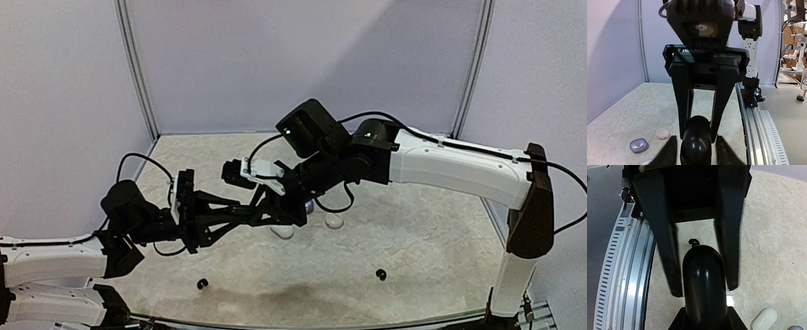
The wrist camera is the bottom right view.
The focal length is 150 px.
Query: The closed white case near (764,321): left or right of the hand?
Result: right
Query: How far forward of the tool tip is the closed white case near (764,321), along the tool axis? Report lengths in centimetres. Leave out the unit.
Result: 10.2
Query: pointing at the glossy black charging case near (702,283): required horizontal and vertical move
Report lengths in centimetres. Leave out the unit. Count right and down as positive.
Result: -0.3, -3.5
